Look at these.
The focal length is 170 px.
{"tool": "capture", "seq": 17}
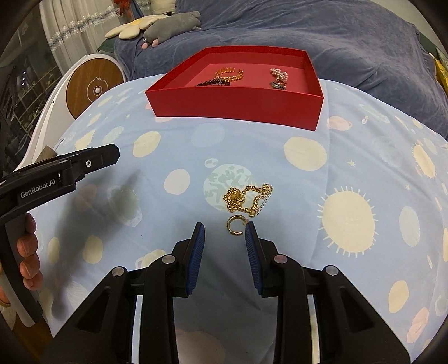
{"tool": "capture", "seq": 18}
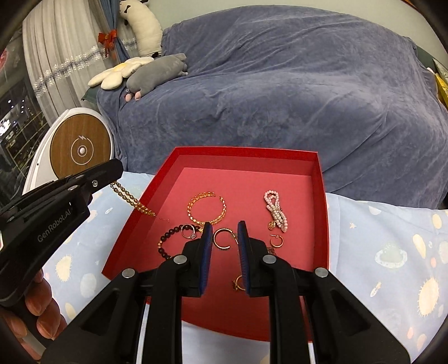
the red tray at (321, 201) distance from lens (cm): 18.2
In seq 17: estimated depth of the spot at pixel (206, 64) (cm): 35.5
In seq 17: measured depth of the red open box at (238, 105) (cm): 19.5
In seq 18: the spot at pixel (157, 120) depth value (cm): 78.8
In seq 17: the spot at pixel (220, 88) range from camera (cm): 18.1
